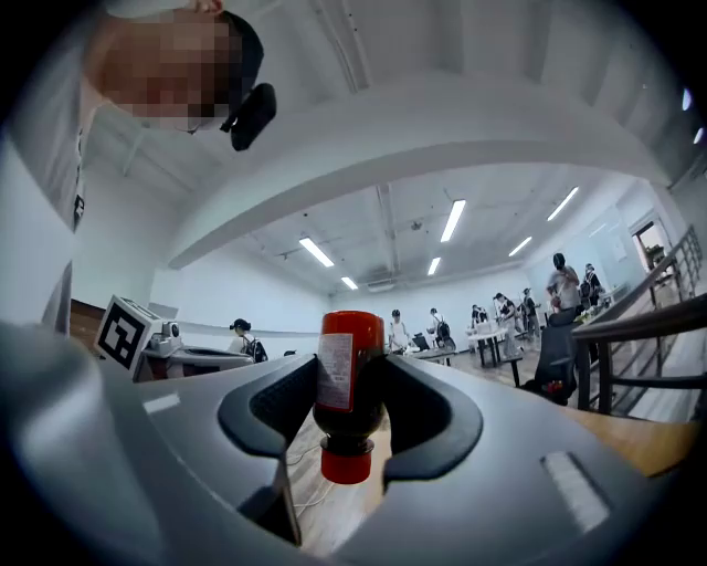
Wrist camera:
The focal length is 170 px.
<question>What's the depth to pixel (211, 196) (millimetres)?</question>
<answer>1459 mm</answer>
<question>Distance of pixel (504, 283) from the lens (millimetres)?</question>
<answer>5211 mm</answer>
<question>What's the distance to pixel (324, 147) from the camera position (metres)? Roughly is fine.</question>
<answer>1.05 m</answer>
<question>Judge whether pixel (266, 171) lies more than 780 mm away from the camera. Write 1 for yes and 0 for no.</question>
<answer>1</answer>
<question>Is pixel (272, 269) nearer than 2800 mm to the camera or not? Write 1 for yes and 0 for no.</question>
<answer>0</answer>
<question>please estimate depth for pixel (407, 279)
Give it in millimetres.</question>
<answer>6104 mm</answer>
